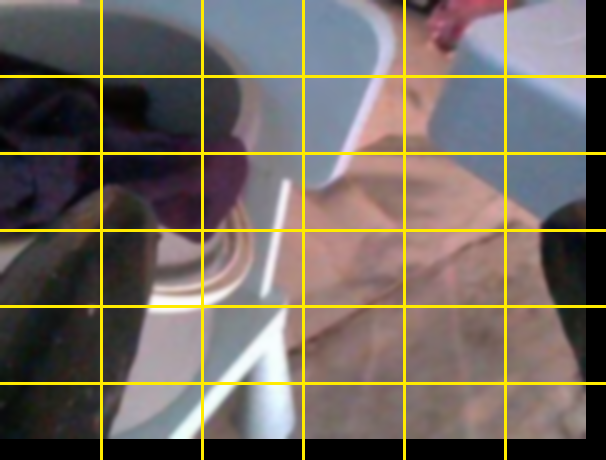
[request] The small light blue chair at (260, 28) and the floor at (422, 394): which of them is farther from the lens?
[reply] the floor
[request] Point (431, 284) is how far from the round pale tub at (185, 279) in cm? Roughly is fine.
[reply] about 84cm
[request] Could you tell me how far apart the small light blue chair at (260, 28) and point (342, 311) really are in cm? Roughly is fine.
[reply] about 67cm
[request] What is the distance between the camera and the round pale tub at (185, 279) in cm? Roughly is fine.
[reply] about 42cm
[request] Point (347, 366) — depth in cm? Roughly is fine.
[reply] about 103cm
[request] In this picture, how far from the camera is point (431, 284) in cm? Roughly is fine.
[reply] about 118cm
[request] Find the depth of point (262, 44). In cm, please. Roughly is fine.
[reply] about 56cm
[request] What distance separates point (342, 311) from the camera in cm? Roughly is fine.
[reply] about 111cm
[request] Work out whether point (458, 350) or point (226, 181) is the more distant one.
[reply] point (458, 350)
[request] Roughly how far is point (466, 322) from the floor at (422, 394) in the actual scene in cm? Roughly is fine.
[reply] about 19cm
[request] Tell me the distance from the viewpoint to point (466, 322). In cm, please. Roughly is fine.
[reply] about 112cm
